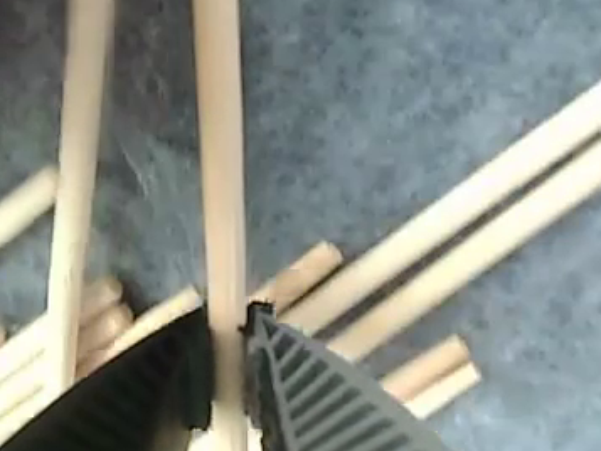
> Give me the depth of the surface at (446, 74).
4.6 inches.
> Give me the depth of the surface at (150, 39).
4.4 inches.
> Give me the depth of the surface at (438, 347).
5.5 inches.
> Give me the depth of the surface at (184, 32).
4.4 inches.
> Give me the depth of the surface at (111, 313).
5.2 inches.
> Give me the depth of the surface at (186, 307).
5.3 inches.
